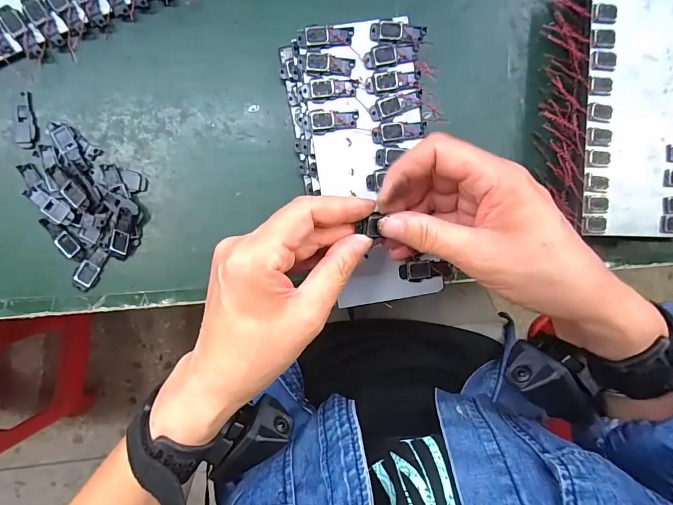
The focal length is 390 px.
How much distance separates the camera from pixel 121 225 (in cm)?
29.1

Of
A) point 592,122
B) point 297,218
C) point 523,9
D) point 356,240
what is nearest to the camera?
point 297,218

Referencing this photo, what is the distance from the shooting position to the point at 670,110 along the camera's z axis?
0.29 m

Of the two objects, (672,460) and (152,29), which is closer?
(672,460)

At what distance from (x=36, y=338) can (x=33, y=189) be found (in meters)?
0.91

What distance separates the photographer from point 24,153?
0.940 feet

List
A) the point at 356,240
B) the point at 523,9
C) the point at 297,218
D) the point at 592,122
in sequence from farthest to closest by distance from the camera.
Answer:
1. the point at 523,9
2. the point at 592,122
3. the point at 356,240
4. the point at 297,218

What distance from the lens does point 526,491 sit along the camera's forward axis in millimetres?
196

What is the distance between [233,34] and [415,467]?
32.4cm

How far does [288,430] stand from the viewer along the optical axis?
0.841ft

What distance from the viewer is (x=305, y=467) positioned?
0.24 m

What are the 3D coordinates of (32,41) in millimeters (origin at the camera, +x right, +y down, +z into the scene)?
(-221, -153, 280)

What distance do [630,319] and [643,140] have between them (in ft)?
0.52

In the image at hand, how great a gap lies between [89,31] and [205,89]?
0.300 ft

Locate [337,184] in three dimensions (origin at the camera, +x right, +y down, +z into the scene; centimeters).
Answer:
(0.1, -5.0, 28.3)

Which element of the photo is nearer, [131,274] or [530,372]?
[530,372]

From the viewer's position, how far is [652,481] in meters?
0.23

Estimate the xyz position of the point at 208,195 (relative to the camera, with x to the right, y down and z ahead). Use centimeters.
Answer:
(-10.1, -4.5, 30.5)

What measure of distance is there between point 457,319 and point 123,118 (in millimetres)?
385

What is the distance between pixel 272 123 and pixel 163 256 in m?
0.14

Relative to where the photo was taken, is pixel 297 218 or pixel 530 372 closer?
pixel 297 218

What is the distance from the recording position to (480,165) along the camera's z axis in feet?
0.66

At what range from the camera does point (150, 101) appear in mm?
297
